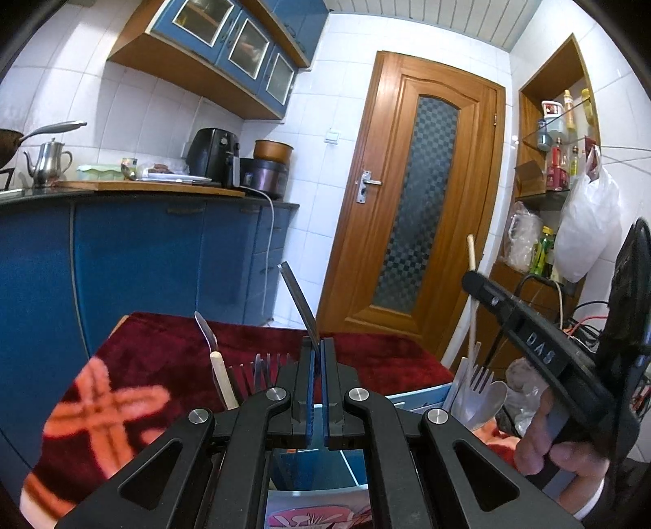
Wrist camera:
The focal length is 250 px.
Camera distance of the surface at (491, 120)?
100.5 cm
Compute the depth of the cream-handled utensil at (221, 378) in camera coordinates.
9.6 cm
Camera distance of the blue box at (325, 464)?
14.5 cm
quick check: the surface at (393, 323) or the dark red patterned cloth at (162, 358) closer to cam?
The dark red patterned cloth at (162, 358)
